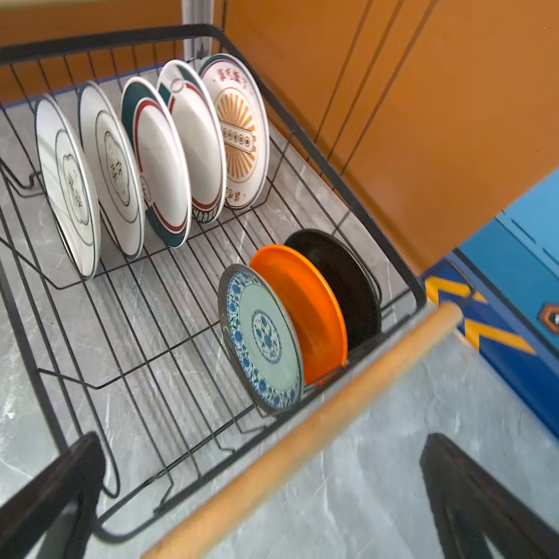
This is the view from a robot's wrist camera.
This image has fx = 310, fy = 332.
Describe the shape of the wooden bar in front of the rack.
Long and cylindrical
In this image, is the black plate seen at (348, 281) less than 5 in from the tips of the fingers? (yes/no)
no
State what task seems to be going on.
Plates seem to be being placed in or taken from a dish rack.
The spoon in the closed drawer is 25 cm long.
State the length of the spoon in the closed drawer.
The spoon in the closed drawer is 25 cm long.
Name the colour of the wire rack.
Black
